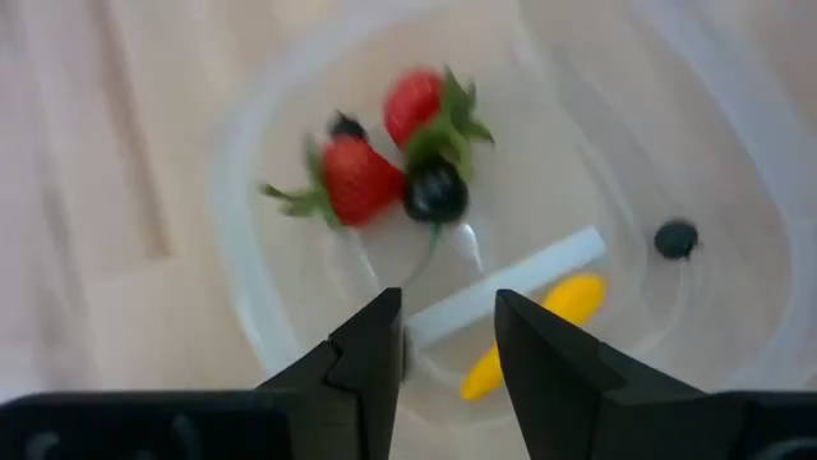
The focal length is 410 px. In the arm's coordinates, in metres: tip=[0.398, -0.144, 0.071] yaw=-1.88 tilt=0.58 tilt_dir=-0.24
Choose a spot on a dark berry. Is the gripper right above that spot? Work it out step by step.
Dark berry: pixel (435, 192)
Spot straight below the gripper: (444, 314)
Error right in the picture ≈ -0.003 m
Error up in the picture ≈ 0.042 m
Picture right, in the arm's axes = (cos(yaw), sin(yaw)) = (cos(-1.88), sin(-1.88)) = (-0.304, -0.953)
Picture up, in the arm's axes = (-sin(yaw), cos(yaw)) = (0.953, -0.304)
Move = error right × picture right + error up × picture up = -0.003 × (-0.304, -0.953) + 0.042 × (0.953, -0.304) = (0.041, -0.010) m
Goal = tip + move = (0.398, -0.144) + (0.041, -0.010) = (0.439, -0.154) m
Length of the move = √(0.041² + (-0.010)²) = 0.042 m
Lined up (within 0.02 m)? 0.042 ≥ 0.02, so no
